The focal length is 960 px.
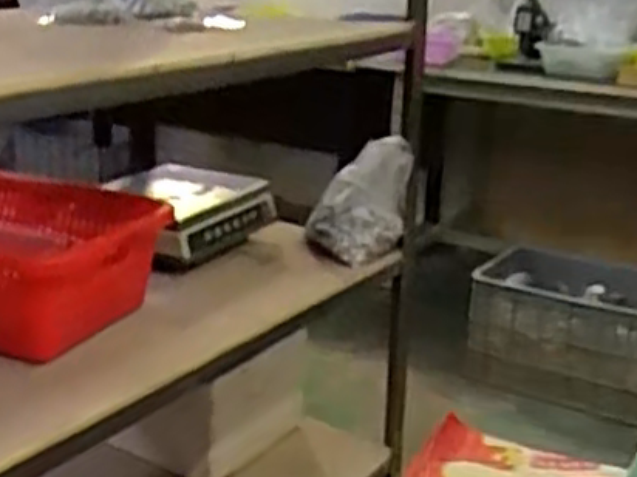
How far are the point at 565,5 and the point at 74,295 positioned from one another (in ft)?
5.15

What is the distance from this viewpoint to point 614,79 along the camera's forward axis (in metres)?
2.35

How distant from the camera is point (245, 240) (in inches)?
66.34

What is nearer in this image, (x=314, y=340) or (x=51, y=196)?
(x=51, y=196)

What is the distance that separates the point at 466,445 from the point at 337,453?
0.48 meters

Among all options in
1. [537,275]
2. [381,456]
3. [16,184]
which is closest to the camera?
[16,184]

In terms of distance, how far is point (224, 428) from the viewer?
1.64 meters

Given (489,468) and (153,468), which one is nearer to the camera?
(153,468)

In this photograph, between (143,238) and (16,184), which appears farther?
(16,184)

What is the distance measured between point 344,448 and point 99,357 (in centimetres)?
65.1

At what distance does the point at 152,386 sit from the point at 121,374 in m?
0.05

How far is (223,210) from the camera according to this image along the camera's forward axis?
1611mm

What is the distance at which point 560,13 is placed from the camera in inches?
94.41

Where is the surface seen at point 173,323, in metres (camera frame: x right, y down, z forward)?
(-0.206, 0.121, 1.357)

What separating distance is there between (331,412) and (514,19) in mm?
1092

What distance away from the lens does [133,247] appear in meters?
1.33

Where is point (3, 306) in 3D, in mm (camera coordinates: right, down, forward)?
(-388, 84, 1160)

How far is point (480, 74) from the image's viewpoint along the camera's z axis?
258.2cm

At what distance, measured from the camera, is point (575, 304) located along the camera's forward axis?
2222 millimetres

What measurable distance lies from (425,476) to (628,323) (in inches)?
22.23

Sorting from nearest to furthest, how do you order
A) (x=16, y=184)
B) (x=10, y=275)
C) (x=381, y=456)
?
(x=10, y=275)
(x=16, y=184)
(x=381, y=456)

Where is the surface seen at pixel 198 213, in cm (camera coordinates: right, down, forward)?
(-20.2, -4.2, 160.3)

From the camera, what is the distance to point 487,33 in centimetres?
258.5
